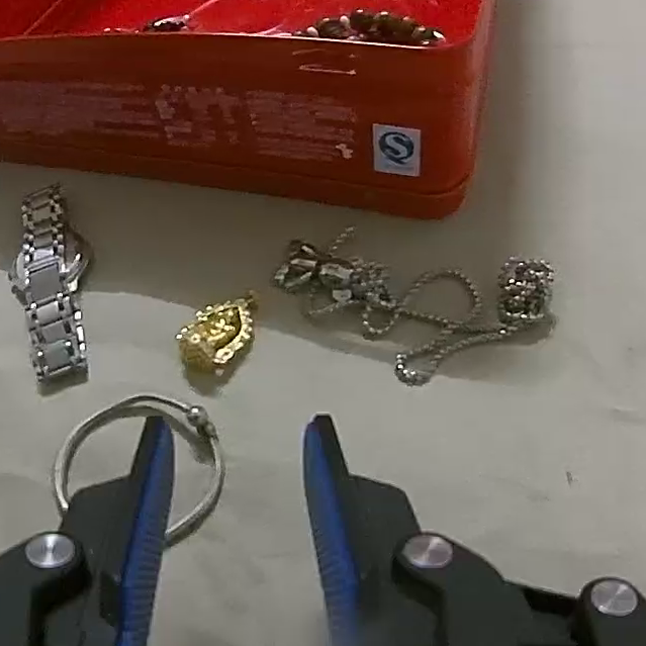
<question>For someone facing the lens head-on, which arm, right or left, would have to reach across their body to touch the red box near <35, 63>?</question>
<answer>left</answer>
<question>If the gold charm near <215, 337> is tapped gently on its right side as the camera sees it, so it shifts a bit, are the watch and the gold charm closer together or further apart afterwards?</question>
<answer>closer together</answer>
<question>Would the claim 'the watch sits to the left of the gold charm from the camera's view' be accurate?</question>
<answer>yes</answer>
